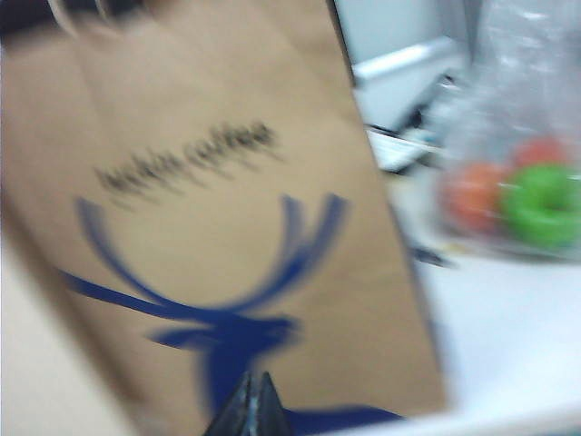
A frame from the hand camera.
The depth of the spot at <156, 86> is 220 mm.
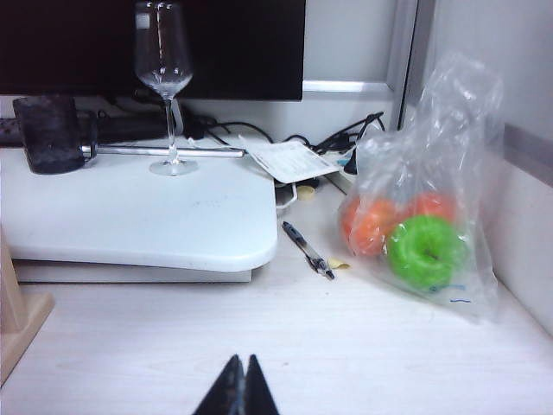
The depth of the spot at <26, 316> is 352 mm.
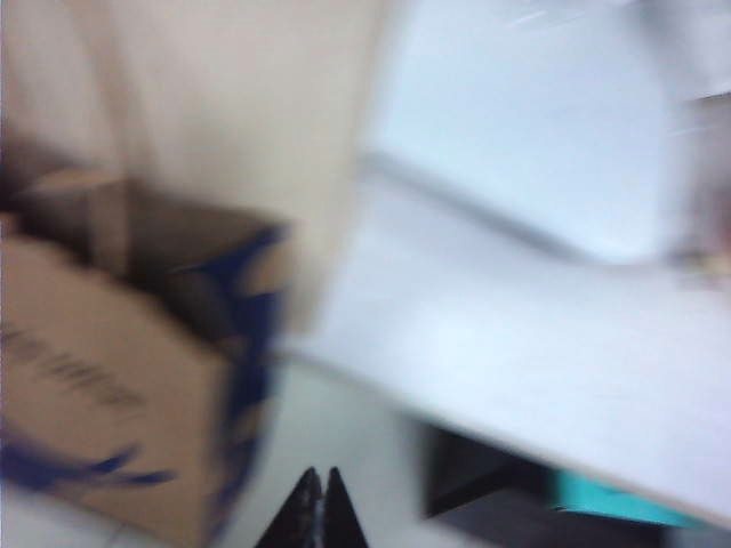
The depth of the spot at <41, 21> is 193 mm.
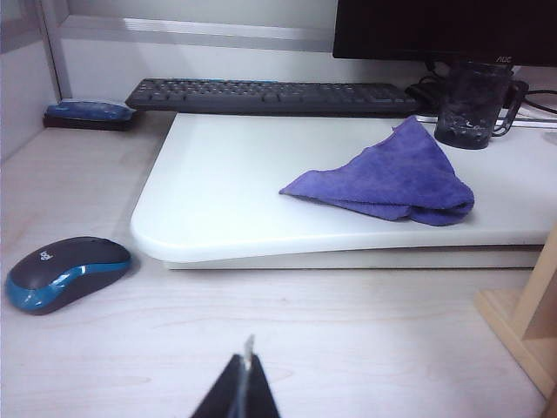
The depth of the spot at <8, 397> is 251 mm.
